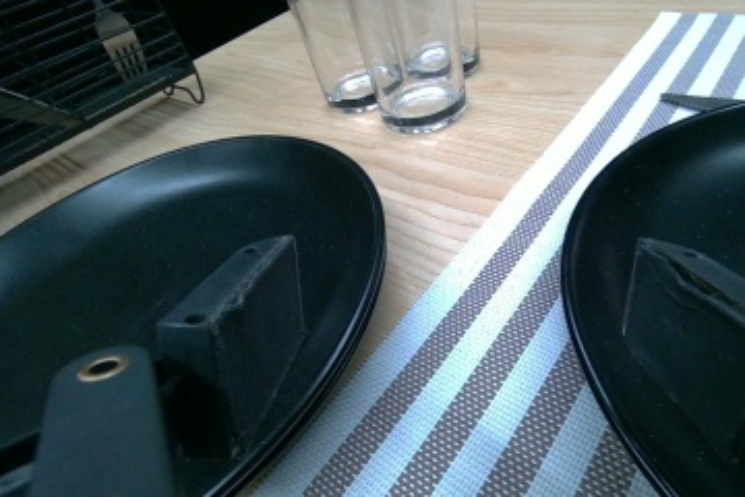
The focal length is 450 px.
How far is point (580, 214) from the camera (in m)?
0.161
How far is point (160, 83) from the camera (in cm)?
37.6
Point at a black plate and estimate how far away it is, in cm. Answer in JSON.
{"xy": [737, 187], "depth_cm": 18.0}
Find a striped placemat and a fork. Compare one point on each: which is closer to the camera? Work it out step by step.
Striped placemat: pixel (464, 417), depth ≈ 14.6 cm
Fork: pixel (116, 36), depth ≈ 35.9 cm
Compare the depths: 14.6 < 35.9
Answer: striped placemat
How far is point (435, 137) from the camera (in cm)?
27.6
